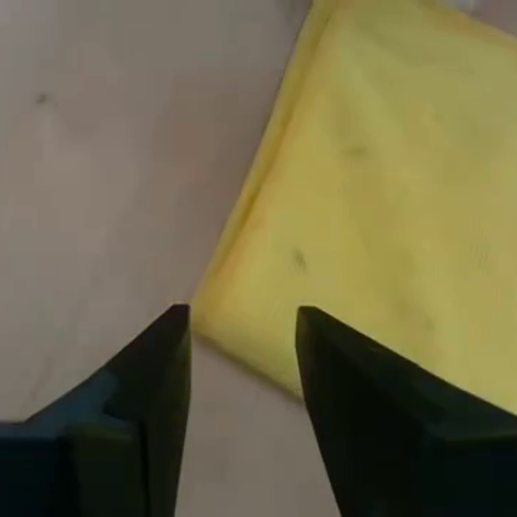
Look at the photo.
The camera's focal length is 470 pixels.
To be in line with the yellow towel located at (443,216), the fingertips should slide 9.1 cm to the right.
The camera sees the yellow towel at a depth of 18.9 cm.
